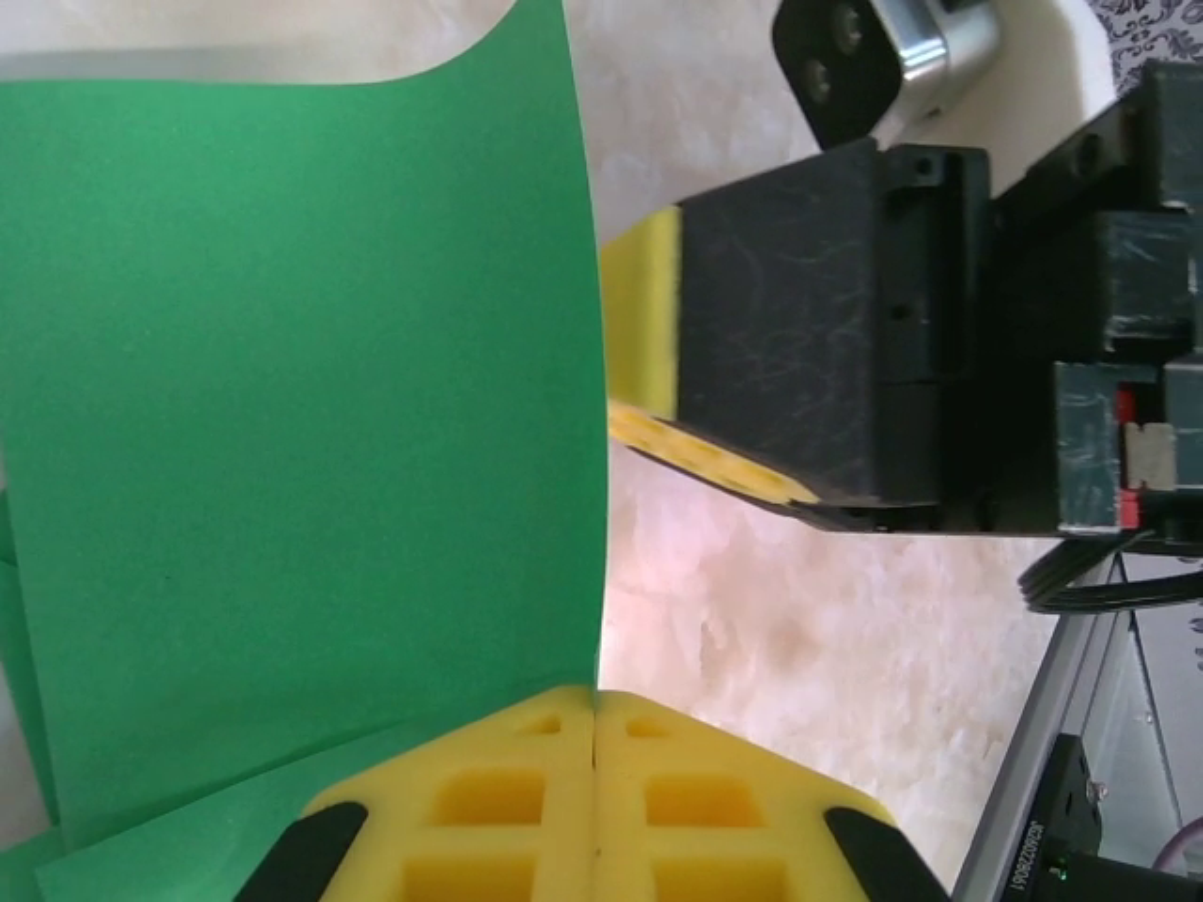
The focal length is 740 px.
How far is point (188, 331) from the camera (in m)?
0.12
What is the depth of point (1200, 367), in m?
0.09
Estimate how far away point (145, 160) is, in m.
0.12
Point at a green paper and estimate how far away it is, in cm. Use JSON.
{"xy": [303, 399], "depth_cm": 12.6}
